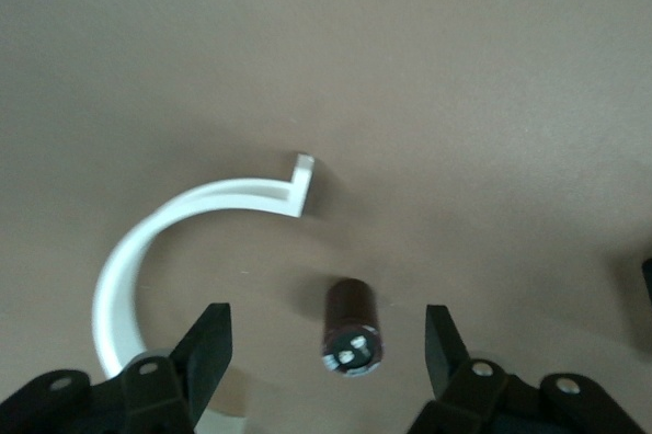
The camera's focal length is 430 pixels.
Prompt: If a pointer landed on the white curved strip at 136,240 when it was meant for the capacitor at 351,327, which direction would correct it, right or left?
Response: right

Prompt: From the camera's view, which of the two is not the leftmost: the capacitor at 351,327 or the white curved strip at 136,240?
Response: the capacitor

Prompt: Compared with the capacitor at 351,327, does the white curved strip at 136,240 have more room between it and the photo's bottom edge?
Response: yes

